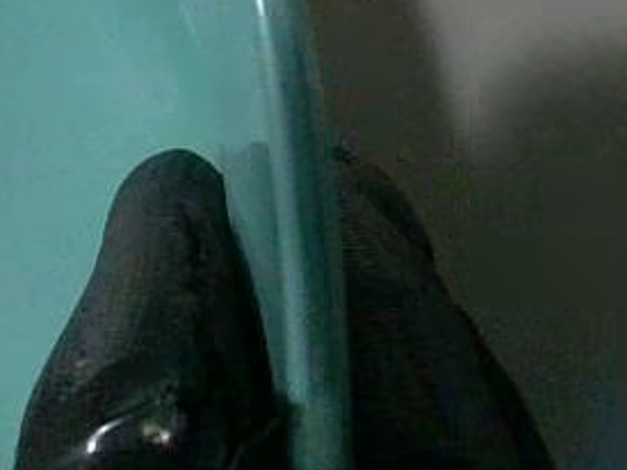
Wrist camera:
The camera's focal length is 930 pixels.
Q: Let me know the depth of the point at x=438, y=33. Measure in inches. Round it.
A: Approximately 6 inches
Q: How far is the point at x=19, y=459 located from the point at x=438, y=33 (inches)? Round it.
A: Approximately 4 inches
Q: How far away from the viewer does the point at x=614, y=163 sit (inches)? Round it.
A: Approximately 5 inches
